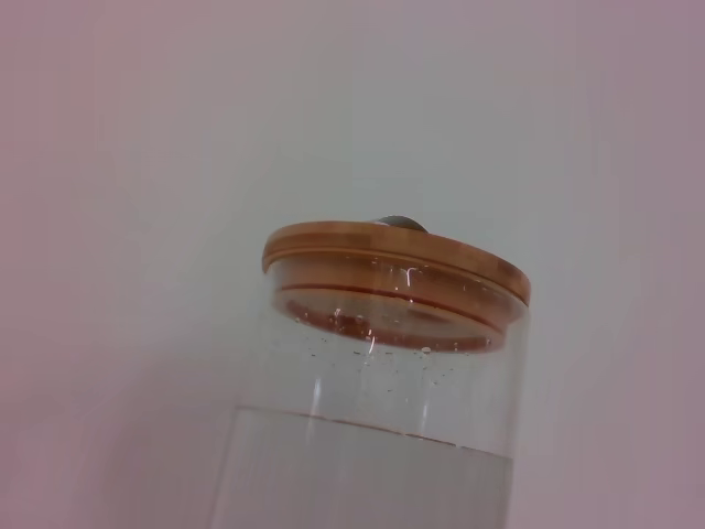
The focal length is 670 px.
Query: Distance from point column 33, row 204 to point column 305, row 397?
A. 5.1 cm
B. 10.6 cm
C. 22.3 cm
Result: C. 22.3 cm
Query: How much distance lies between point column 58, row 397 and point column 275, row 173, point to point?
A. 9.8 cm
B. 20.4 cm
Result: B. 20.4 cm
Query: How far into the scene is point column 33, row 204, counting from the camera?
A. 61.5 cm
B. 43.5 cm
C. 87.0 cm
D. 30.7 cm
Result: B. 43.5 cm
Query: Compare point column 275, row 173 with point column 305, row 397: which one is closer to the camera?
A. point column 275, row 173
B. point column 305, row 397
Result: B. point column 305, row 397
